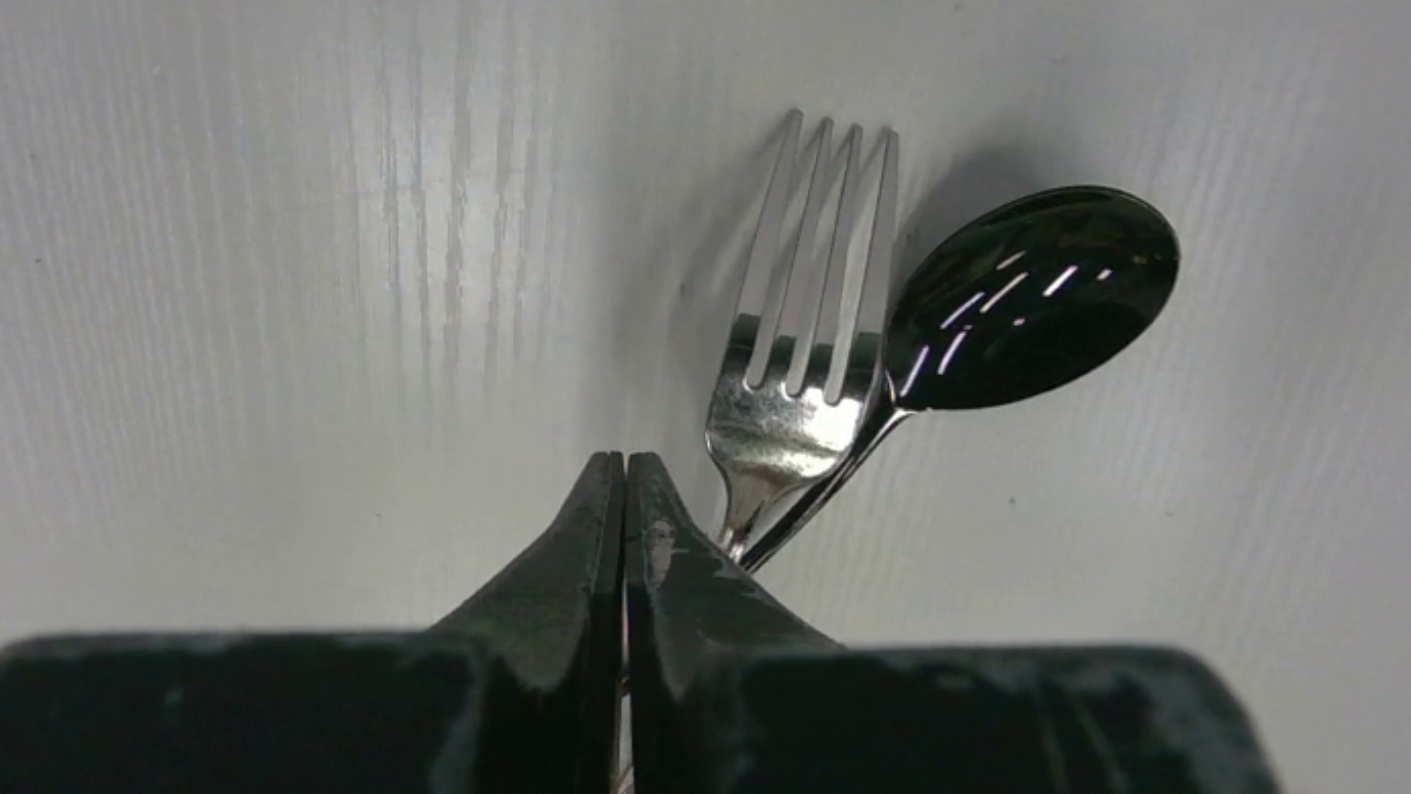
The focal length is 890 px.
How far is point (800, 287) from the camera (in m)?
0.17
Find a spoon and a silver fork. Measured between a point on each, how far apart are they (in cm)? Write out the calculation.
Spoon: at (1035, 291), depth: about 14.6 cm
Silver fork: at (800, 363), depth: about 16.8 cm
Gap across the image: about 3.7 cm
Depth gap = 16.8 - 14.6 = 2.2 cm
Total distance = sqrt(gap across the image^2 + depth gap^2) = sqrt(3.7^2 + 2.2^2) = 4.3 cm
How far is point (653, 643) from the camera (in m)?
0.07
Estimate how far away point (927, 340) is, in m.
0.15
